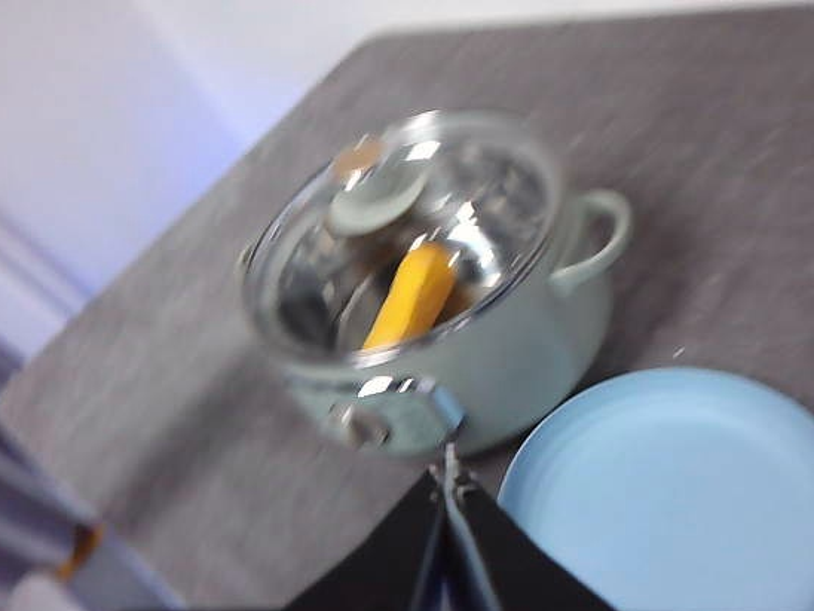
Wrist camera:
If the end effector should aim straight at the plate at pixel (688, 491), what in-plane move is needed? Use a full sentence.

For a straight-on approach to the plate at pixel (688, 491), shift the end effector 14.5 cm right and 15.0 cm down.

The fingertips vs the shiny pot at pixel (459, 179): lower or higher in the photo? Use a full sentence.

In the photo, the fingertips appear lower than the shiny pot at pixel (459, 179).

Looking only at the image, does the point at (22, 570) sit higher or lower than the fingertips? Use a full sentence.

The point at (22, 570) is lower in the image.

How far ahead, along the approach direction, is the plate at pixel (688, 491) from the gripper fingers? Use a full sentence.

The forward offset of the plate at pixel (688, 491) from the gripper's fingertips along the approach axis is 23.0 cm.

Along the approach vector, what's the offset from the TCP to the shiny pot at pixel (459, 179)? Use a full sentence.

The forward offset of the shiny pot at pixel (459, 179) from the gripper's fingertips along the approach axis is 40.6 cm.

